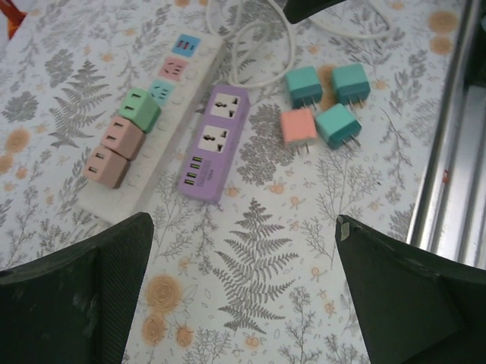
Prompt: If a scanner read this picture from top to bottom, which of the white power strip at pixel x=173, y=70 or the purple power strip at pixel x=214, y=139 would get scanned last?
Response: the purple power strip

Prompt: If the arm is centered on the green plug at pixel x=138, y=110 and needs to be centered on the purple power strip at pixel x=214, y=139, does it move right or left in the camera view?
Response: right

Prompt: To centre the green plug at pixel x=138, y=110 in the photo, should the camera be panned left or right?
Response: left

